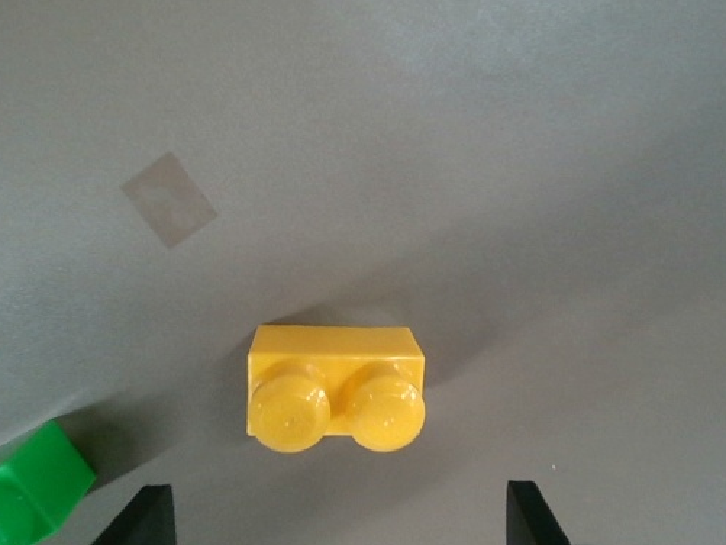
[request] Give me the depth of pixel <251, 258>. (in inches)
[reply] roughly 8.8 inches
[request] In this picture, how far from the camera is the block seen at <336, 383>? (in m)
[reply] roughly 0.199 metres
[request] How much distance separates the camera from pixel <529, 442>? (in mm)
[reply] roughly 246 millimetres
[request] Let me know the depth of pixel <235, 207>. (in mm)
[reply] roughly 219 millimetres
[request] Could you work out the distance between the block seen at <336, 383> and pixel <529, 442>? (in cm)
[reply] roughly 10.3 centimetres
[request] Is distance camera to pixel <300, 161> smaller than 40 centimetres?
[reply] yes
